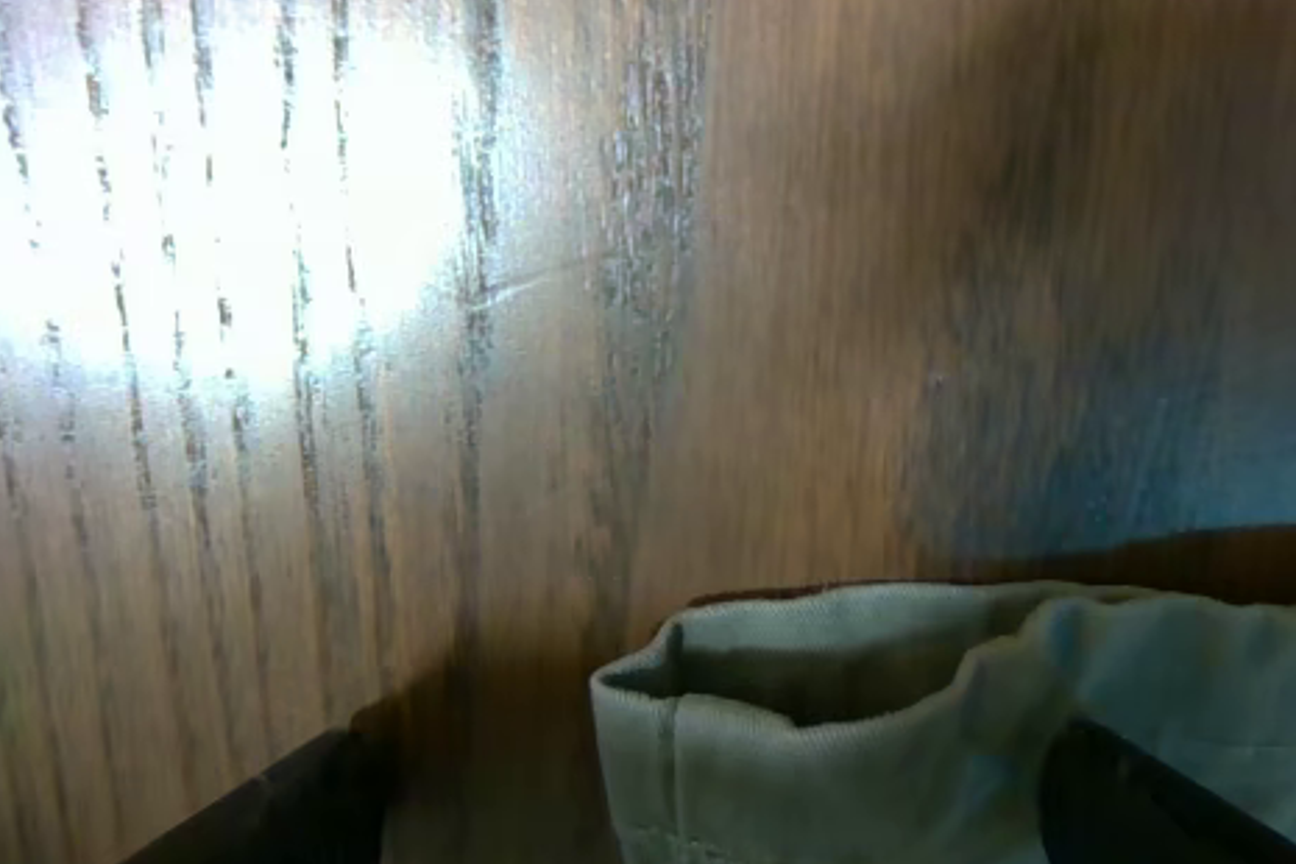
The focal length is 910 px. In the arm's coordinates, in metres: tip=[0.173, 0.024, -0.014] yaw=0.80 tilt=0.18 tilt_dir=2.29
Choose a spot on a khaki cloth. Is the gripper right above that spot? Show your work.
Khaki cloth: pixel (826, 723)
Spot straight below the gripper: (705, 776)
Gap right in the picture ≈ 0.012 m
Gap up in the picture ≈ 0.009 m
Picture right, in the arm's axes = (cos(yaw), sin(yaw)) = (cos(0.80), sin(0.80)) = (0.697, 0.717)
Picture up, in the arm's axes = (-sin(yaw), cos(yaw)) = (-0.717, 0.697)
Move = gap right × picture right + gap up × picture up = 0.012 × (0.697, 0.717) + 0.009 × (-0.717, 0.697) = (0.002, 0.015) m
Goal = tip + move = (0.173, 0.024) + (0.002, 0.015) = (0.175, 0.039) m
Distance to move = √(0.002² + 0.015²) = 0.015 m
Lined up (within 0.02 m)? 0.015 < 0.02, so yes
